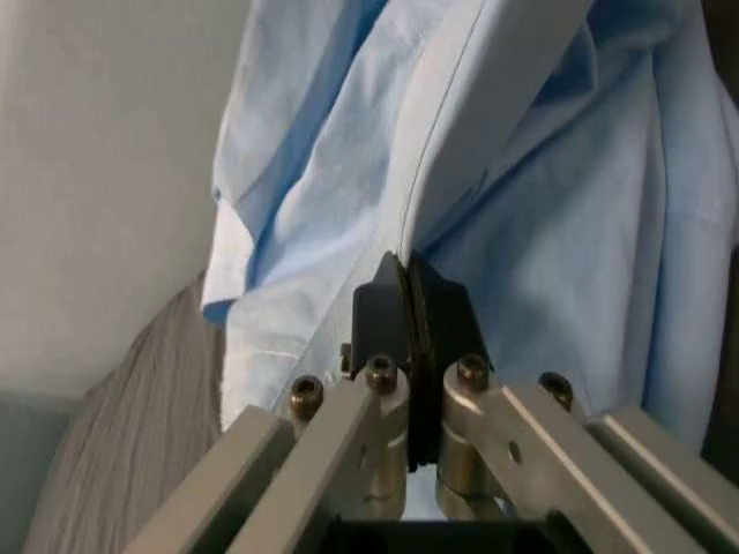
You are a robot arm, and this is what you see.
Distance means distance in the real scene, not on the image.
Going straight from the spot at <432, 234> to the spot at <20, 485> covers one thousand four hundred twenty-four millimetres.
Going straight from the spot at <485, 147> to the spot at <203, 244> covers six hundred fifty-six millimetres.
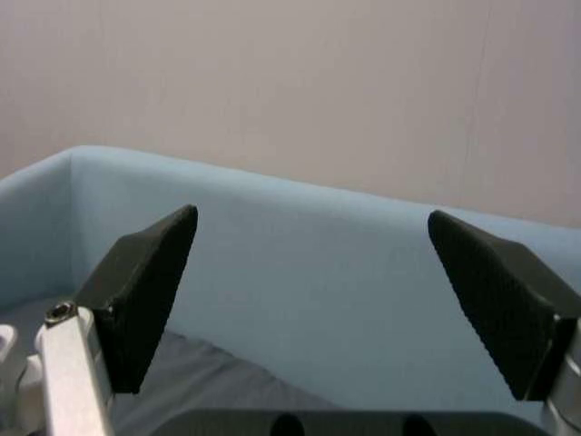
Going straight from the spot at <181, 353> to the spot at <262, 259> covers two hundred seventy millimetres.
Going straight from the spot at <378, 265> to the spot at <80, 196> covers nine hundred forty-one millimetres.
